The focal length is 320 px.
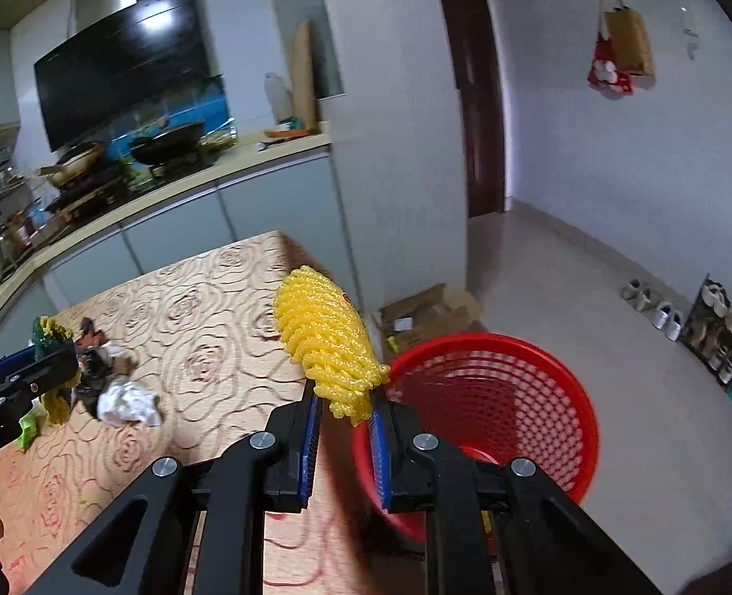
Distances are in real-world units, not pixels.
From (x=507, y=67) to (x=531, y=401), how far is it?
84.31 inches

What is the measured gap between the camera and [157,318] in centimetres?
39.9

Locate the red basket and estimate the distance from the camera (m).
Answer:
[528,394], 0.285 m

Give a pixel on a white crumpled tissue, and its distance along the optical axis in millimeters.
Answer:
(127,404), 239 millimeters

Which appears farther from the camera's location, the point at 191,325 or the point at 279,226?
the point at 279,226

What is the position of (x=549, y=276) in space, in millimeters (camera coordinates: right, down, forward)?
(938, -111, 1432)

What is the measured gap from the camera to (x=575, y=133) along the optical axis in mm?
1329

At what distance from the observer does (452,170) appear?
0.85 m

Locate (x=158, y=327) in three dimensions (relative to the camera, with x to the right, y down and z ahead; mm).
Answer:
(-291, 41, 379)

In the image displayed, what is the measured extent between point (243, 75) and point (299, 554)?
5.243 feet

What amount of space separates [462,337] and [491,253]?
152.7cm

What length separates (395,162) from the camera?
0.78m

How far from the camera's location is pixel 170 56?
84.7 cm

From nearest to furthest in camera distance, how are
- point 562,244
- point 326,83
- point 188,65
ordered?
point 326,83, point 188,65, point 562,244

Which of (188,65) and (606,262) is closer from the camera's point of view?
(188,65)

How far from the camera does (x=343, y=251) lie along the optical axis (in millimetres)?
1170

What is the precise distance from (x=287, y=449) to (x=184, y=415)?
246 mm

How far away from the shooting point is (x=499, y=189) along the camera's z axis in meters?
2.03

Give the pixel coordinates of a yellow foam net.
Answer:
[326,337]

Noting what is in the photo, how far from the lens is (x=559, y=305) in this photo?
1252mm
